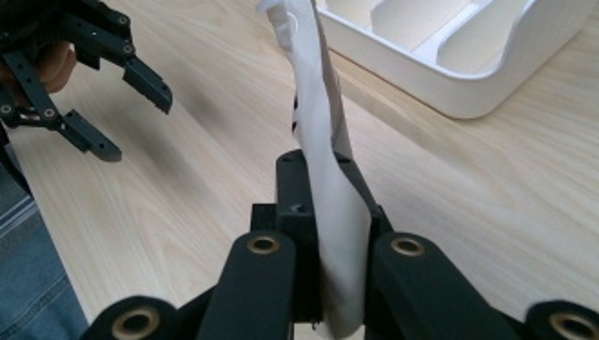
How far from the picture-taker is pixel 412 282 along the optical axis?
0.063 meters

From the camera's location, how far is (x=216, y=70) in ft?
1.194

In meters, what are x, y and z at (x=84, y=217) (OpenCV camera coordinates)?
(-0.172, 0.038, 0.304)

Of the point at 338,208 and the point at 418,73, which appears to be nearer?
the point at 338,208

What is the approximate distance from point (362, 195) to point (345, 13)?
26.0 cm

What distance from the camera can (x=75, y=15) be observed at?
0.253 meters

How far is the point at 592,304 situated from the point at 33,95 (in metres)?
0.321

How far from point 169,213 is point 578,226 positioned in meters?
0.253

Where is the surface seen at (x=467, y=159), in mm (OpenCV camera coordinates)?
(106, -7, 257)

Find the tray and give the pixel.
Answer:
[476, 70]

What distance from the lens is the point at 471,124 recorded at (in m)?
0.270

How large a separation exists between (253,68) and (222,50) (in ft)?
0.160

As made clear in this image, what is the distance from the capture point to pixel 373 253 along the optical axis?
0.074 meters

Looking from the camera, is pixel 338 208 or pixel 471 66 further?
pixel 471 66

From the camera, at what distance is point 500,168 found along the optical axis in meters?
0.250

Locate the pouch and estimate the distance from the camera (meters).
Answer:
[322,159], 0.081 meters

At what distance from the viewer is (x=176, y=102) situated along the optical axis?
35.2cm

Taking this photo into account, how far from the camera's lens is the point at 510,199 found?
23.8 centimetres

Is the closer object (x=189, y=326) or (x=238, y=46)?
(x=189, y=326)
